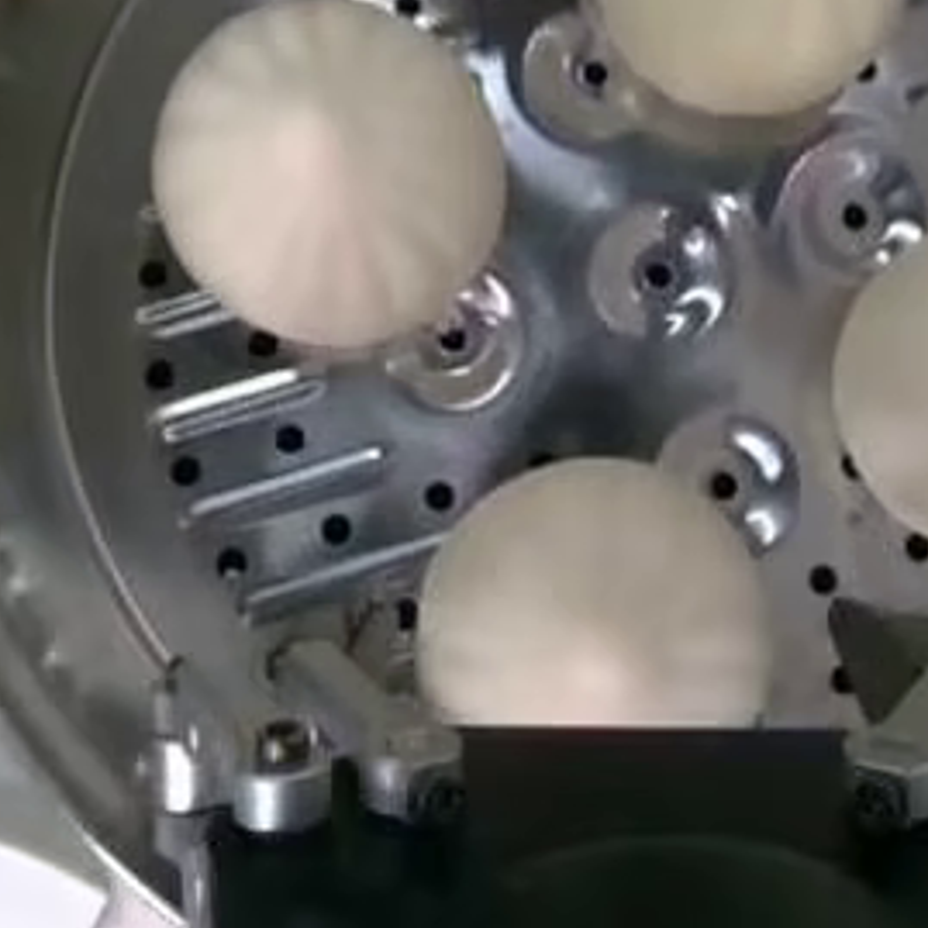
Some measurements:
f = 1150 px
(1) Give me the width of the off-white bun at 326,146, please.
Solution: 7.3 cm, roughly.
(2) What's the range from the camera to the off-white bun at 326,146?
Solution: The depth is 22.6 cm.
